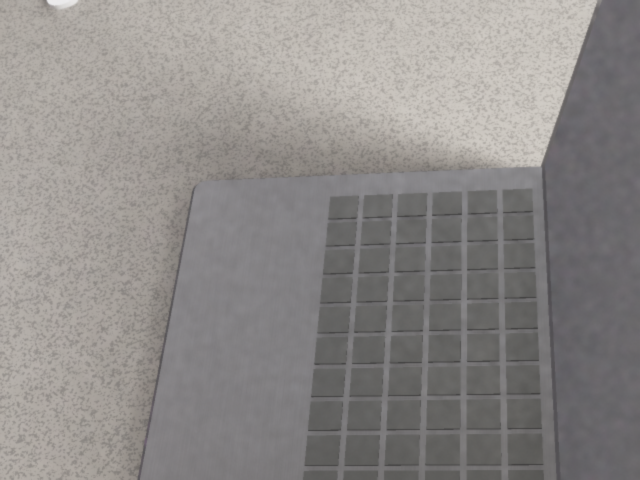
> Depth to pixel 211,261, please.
26.4 inches
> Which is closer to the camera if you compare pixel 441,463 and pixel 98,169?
Pixel 441,463
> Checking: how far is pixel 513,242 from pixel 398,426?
4.9 inches
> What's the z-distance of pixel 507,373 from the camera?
23.5 inches
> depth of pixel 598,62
22.4 inches
